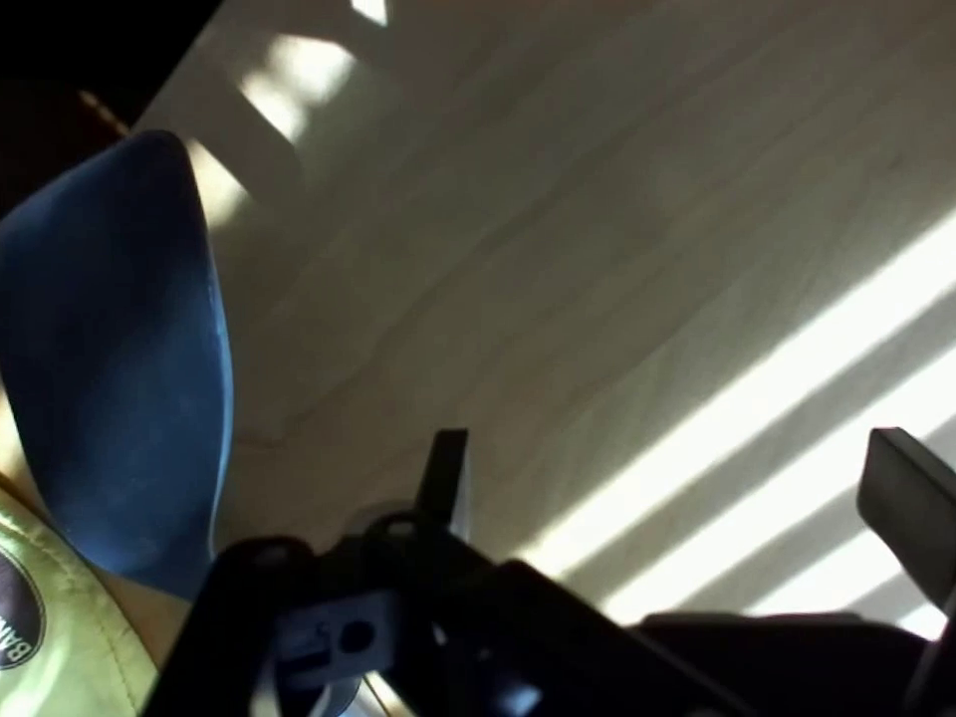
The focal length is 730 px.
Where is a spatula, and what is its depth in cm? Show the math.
Pixel: (110, 349)
Edge pixels: (68, 170), (162, 593)
Apparent span = sqrt((162 - 68)**2 + (593 - 170)**2) = 433 px
Physical span ~ 12.3 cm
Depth = focal length * physical span / apparent span = 730 * 12.3 / 433 = 20.7 cm
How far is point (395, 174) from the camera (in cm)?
19.7
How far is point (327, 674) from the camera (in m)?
0.114
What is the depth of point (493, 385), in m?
0.213
